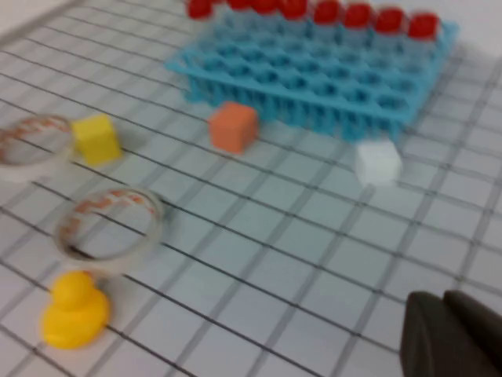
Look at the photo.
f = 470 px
What's the actual width across the yellow duck?
a) 106 millimeters
b) 166 millimeters
c) 43 millimeters
d) 67 millimeters
c

Which lies at a shorter distance from the camera: the rack or the yellow duck?
a) the yellow duck
b) the rack
a

